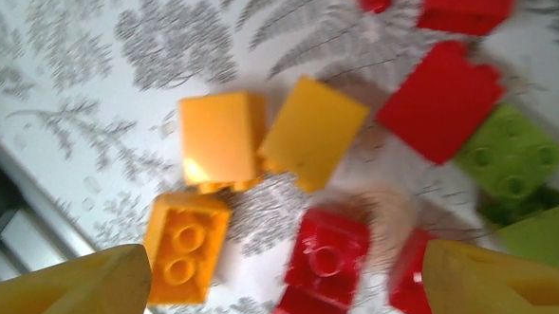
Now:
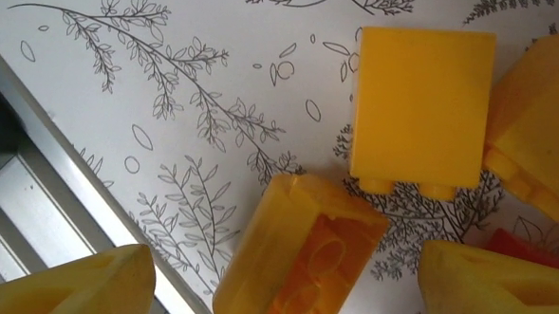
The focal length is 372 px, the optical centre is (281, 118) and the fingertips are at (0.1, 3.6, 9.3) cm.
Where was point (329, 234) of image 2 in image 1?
[185, 222]
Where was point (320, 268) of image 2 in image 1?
[186, 246]
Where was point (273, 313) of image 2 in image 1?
[160, 277]
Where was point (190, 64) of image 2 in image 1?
[115, 133]
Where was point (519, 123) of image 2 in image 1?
[268, 139]
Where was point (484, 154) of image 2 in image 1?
[259, 160]
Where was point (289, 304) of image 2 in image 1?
[170, 270]
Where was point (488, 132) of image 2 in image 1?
[256, 147]
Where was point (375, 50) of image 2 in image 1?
[186, 113]
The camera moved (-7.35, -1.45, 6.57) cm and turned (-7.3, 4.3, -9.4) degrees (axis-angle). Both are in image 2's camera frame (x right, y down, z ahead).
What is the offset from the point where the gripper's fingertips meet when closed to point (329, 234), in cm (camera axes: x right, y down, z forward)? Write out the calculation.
In image 1: (185, 222)
Lens distortion: small
Corrected for the turn = (185, 222) rotated by (7.3, -4.3, 9.4) degrees = (145, 155)
Parallax in x = 145 - 329 = -184 px
Pixels from centre = 145 - 281 = -136 px
Depth = (focal length × move right - pixels from centre × move ahead) / parallax = (372 × (-7.35) - (-136) × 6.57) / (-184) = (-2734.2 - (-893.52)) / (-184) = -1840.68 / (-184) = 10.0 cm
Right of the camera = (x - centre x) × depth / focal length = (329 - 281) × 10.0 / 372 = 1.3 cm
Down from the camera = (y - centre y) × depth / focal length = (234 - 118) × 10.0 / 372 = 3.1 cm
Offset = (right, down, depth) - fingertips = (1.3, 3.1, 10.0) - (0.1, 3.6, 9.3) = (1.2, -0.5, 0.7) cm
Would the fingertips close on that exact spot? maybe
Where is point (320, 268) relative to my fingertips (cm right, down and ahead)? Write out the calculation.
In image 1: (186, 246)
Lens distortion: small
Corrected for the turn = (186, 246) rotated by (7.3, -4.3, 9.4) degrees = (143, 178)
Parallax in x = 143 - 320 = -177 px
Pixels from centre = 143 - 281 = -138 px
Depth = (focal length × move right - pixels from centre × move ahead) / parallax = (372 × (-7.35) - (-138) × 6.57) / (-177) = (-2734.2 - (-906.66)) / (-177) = -1827.54 / (-177) = 10.3 cm
Right of the camera = (x - centre x) × depth / focal length = (320 - 281) × 10.3 / 372 = 1.1 cm
Down from the camera = (y - centre y) × depth / focal length = (268 - 118) × 10.3 / 372 = 4.2 cm
Offset = (right, down, depth) - fingertips = (1.1, 4.2, 10.3) - (0.1, 3.6, 9.3) = (1.0, 0.6, 1.0) cm
Would the fingertips close on that exact spot? maybe
